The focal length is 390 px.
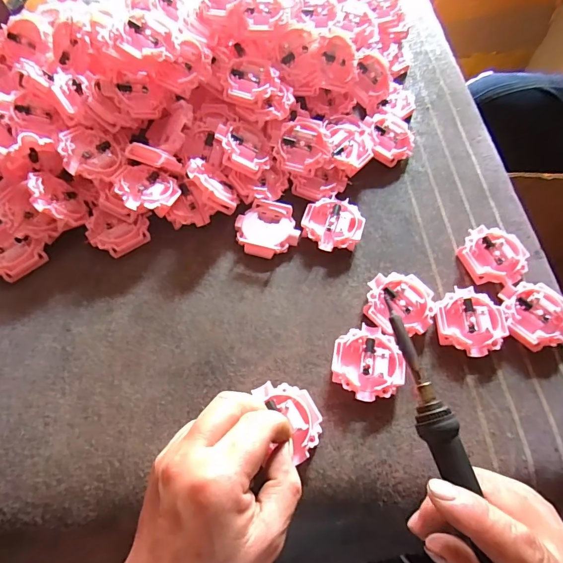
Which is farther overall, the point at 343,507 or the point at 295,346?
the point at 295,346

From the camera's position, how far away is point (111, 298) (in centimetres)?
32.0

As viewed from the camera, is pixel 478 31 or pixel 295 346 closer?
pixel 295 346

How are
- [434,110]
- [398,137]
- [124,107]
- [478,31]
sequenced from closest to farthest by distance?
[124,107] < [398,137] < [434,110] < [478,31]

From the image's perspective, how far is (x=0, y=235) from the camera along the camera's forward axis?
13.20 inches

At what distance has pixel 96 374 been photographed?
29.3 centimetres

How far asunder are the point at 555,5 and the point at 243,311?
1209mm

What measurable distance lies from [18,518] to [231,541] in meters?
0.158

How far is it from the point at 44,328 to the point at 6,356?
32 mm

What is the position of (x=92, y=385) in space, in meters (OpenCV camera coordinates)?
(-0.139, 0.077, 0.289)

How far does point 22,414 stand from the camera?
278 mm

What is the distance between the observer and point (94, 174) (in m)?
0.326

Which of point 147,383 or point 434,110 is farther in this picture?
point 434,110

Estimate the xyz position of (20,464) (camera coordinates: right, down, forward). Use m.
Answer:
(-0.176, 0.123, 0.264)

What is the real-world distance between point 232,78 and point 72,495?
35.1 centimetres

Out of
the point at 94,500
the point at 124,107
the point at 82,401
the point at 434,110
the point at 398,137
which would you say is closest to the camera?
the point at 94,500

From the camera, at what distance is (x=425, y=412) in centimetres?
22.0

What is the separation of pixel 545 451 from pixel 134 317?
319mm

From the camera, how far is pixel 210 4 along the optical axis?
1.166 feet

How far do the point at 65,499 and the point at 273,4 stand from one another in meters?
0.433

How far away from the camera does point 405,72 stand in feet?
1.503

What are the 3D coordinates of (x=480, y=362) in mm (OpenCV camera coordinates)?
(154, 62, 303)

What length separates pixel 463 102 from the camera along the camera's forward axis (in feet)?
1.428
